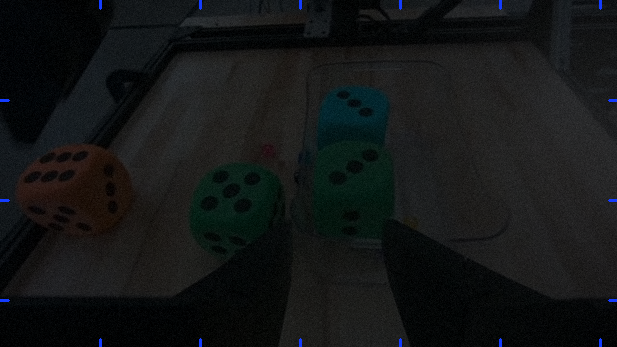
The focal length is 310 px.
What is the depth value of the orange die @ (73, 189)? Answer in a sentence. The distance between the lens and the orange die @ (73, 189) is 32.1 cm.
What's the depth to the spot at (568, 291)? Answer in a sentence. From the viewpoint of this photo, the spot at (568, 291) is 29.1 cm away.
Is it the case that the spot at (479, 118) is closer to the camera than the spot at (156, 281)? Nope
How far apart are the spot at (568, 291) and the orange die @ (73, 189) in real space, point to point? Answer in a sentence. Measured in 3D, the distance from the spot at (568, 291) to the orange die @ (73, 189) is 49.9 cm.
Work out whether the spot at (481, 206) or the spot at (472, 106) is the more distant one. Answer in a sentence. Looking at the spot at (481, 206) and the spot at (472, 106), the one further back is the spot at (472, 106).
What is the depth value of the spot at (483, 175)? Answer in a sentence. The spot at (483, 175) sits 39.1 cm from the camera.
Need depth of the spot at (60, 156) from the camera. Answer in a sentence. Relative to the camera, the spot at (60, 156) sits at a depth of 34.7 cm.
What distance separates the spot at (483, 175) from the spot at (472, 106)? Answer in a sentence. The estimated distance from the spot at (472, 106) to the spot at (483, 175) is 14.5 cm.
